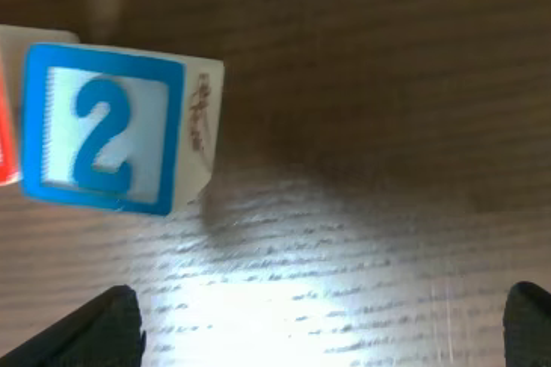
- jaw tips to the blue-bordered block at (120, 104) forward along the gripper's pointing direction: 0.01 m
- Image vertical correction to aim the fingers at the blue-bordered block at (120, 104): Up
